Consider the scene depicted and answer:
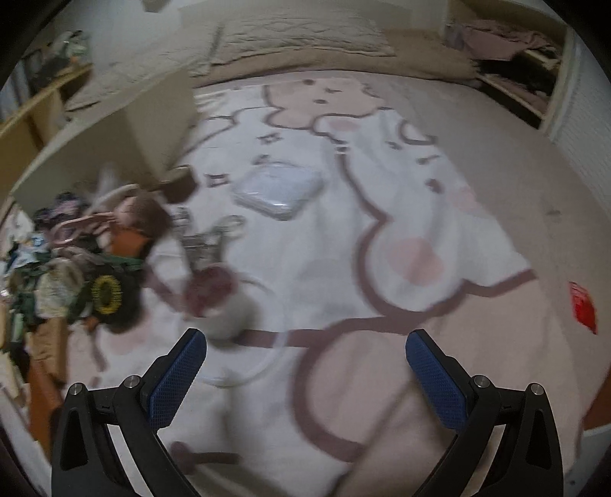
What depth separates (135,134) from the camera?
17.1 cm

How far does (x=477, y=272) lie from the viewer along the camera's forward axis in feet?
0.52

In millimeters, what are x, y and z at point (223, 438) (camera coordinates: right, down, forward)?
(-49, 101, 101)

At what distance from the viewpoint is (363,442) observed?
10.2 cm

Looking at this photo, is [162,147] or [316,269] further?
[162,147]

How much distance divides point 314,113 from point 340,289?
0.31 meters

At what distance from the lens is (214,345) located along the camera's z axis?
0.14 m

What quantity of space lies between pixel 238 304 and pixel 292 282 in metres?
0.04

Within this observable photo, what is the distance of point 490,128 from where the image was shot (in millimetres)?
407

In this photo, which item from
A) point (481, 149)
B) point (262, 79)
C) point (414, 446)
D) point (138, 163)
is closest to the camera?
point (414, 446)

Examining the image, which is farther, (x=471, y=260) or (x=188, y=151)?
(x=188, y=151)

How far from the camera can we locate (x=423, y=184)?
0.705 feet

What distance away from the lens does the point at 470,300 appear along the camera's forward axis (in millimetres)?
146

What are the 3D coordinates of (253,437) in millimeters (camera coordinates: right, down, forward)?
(-30, 98, 103)

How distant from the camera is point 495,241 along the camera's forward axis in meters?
0.17

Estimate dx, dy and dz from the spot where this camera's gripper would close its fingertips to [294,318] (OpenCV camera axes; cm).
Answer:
(-0.9, 0.0, 2.0)

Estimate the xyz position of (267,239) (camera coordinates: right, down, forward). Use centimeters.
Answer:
(-3.2, -1.9, 18.6)

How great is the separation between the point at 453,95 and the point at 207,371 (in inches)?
37.76

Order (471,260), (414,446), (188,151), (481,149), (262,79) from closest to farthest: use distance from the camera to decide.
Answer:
(414,446) → (471,260) → (188,151) → (481,149) → (262,79)

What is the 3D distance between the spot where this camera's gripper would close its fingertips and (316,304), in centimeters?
2.7

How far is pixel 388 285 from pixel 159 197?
0.25 m

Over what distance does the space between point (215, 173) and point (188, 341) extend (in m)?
0.21

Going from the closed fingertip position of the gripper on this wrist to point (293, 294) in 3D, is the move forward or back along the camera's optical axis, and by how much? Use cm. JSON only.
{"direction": "forward", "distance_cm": 2.9}

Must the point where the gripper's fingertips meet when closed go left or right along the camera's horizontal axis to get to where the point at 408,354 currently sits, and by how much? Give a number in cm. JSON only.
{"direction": "right", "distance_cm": 4.8}

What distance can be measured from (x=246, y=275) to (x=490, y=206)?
0.30 meters

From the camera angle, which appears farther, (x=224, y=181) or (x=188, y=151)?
(x=188, y=151)

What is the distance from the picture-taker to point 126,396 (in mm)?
52
